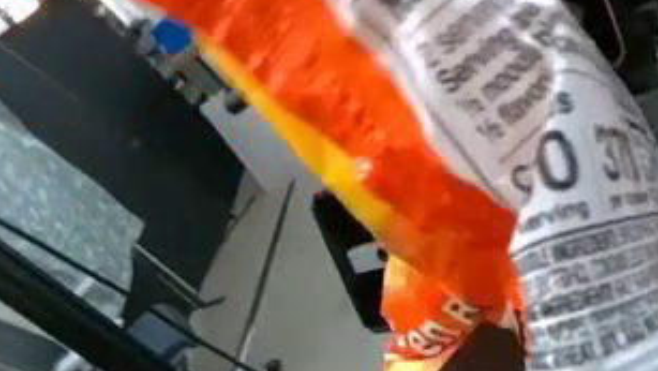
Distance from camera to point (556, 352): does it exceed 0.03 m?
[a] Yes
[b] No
a

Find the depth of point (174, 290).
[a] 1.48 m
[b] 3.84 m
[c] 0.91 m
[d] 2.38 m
b

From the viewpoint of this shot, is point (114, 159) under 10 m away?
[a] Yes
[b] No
a

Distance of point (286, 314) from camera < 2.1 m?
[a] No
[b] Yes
a

